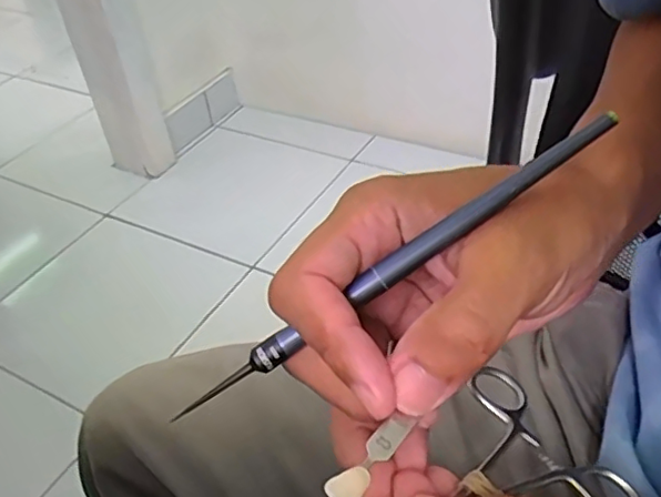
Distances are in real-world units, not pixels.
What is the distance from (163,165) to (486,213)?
1.646 m

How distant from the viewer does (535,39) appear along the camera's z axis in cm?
49.8

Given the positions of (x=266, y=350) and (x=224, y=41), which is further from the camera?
(x=224, y=41)

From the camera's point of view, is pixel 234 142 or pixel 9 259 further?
pixel 9 259

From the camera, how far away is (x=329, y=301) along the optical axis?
18.2cm

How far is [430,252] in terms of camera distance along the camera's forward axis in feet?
0.645

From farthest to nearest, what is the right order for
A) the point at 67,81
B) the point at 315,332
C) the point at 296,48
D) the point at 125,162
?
the point at 67,81
the point at 296,48
the point at 125,162
the point at 315,332

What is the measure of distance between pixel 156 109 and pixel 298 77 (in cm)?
40.9

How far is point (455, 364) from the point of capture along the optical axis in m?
0.171

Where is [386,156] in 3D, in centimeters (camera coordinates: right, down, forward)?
(13.5, -22.1, 157.3)

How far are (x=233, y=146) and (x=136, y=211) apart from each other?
332 millimetres

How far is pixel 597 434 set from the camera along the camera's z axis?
12.13 inches

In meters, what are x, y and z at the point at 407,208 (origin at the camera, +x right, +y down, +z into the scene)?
(0.024, -0.013, 0.204)

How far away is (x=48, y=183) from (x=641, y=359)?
67.46 inches

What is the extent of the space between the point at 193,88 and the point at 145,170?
25.6cm

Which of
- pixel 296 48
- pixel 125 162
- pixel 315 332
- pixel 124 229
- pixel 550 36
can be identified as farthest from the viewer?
pixel 296 48

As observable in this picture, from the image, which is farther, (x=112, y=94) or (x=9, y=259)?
(x=9, y=259)

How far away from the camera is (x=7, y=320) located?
1.271 meters

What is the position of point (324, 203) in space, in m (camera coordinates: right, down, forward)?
(-0.013, -0.099, 1.433)

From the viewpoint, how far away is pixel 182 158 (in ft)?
5.371

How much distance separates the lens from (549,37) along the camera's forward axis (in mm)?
504

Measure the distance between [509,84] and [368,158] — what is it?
1028mm

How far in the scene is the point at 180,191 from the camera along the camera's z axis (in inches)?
62.56
